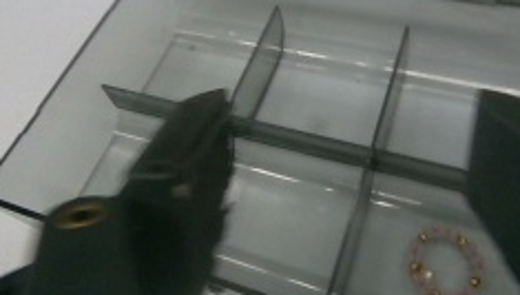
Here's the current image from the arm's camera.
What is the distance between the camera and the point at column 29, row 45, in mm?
The z-distance from the camera to the point at column 29, row 45 is 274 mm.
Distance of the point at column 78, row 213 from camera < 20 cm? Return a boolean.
true
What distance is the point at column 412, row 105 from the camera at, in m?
The point at column 412, row 105 sits 0.202 m from the camera.
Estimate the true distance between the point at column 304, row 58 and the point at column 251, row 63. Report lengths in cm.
Going straight from the point at column 304, row 58 to the point at column 251, row 63 covers 3.2 cm.
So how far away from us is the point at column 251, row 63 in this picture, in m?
The point at column 251, row 63 lies at roughly 0.203 m from the camera.
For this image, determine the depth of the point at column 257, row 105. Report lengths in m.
The point at column 257, row 105 is at a depth of 0.217 m.
